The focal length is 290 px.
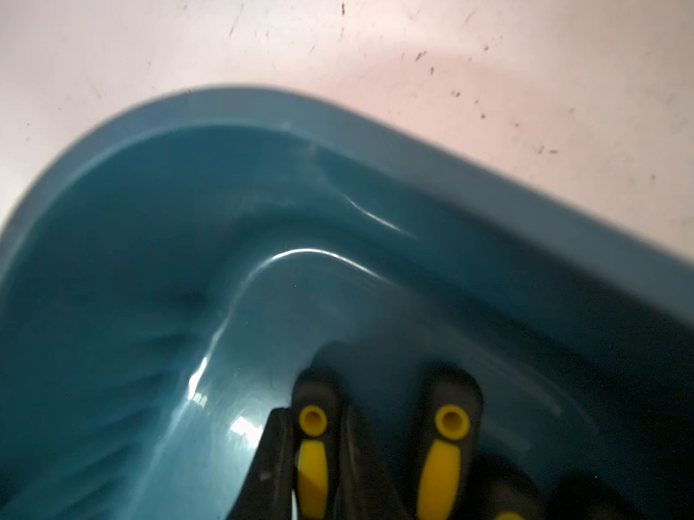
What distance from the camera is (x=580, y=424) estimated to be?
9.2 centimetres

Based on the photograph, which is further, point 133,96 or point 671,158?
point 133,96

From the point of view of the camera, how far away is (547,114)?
10.0 cm

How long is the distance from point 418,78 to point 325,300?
0.084 meters

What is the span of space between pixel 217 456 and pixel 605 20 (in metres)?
0.197

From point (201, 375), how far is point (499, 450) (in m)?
0.110

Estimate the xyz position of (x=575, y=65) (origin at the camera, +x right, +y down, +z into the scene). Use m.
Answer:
(0.073, -0.058, 0.099)

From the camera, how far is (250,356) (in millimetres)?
111

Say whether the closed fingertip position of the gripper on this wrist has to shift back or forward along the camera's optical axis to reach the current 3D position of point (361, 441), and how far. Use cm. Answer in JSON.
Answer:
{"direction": "back", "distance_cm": 1.8}

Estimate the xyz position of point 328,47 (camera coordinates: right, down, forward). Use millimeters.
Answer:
(-8, -81, 118)

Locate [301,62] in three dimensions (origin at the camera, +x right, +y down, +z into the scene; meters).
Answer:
(-0.019, -0.077, 0.120)

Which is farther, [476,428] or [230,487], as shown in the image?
[230,487]

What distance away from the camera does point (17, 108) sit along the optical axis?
0.529 ft

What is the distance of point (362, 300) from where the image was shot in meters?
0.105

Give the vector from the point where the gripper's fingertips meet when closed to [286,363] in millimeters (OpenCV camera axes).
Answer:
(-17, -14, 14)

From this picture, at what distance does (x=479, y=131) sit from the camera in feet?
0.340

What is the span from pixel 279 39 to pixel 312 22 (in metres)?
0.016

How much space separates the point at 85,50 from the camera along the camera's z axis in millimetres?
152

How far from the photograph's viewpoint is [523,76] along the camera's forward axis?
4.02 inches

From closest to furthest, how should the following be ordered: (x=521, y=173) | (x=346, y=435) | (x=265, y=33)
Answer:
(x=346, y=435) → (x=521, y=173) → (x=265, y=33)

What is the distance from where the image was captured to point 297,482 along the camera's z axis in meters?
0.081

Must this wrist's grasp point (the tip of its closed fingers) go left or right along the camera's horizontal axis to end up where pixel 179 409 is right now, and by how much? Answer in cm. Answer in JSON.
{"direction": "left", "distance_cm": 6.3}

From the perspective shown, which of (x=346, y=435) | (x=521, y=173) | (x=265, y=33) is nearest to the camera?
(x=346, y=435)

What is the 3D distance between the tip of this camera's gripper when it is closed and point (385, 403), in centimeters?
2.1

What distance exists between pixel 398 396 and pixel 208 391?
0.075 meters

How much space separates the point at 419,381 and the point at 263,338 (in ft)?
0.191

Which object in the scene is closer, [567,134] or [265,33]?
[567,134]
